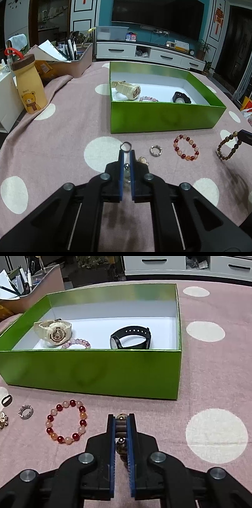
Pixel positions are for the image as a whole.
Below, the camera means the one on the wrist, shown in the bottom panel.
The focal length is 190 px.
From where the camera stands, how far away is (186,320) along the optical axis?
1.150ft

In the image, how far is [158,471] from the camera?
0.07 m

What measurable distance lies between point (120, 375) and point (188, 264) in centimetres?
182.0

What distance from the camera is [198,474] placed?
0.225ft

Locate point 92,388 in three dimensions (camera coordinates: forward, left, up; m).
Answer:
(0.239, 0.041, -0.008)

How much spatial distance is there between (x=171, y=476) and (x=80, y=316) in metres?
0.39

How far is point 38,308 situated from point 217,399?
36.3 cm

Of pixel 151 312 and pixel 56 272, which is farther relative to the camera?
pixel 56 272

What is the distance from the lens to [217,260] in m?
1.37

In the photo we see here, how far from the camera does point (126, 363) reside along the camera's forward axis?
0.20 metres

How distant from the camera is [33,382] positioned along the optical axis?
0.848ft

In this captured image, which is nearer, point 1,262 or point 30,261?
point 30,261

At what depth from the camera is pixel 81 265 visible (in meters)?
1.75

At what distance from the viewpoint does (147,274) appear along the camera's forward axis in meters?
1.65

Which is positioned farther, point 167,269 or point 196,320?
point 167,269

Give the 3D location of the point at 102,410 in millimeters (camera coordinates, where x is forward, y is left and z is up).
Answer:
(232, 29, -35)
